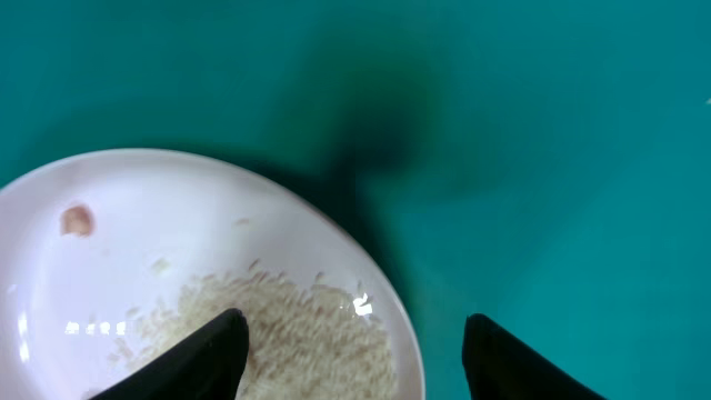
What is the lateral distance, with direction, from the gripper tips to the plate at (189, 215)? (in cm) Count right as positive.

-6.3

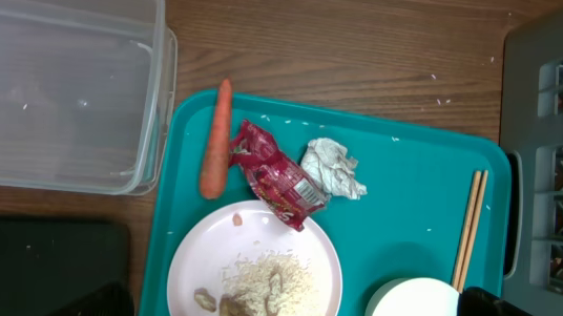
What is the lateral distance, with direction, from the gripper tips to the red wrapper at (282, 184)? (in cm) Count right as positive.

-1.5

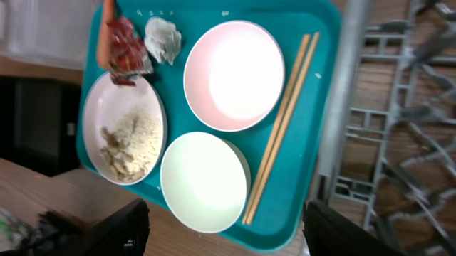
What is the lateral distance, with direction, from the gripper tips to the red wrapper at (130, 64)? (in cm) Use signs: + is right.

-14.6

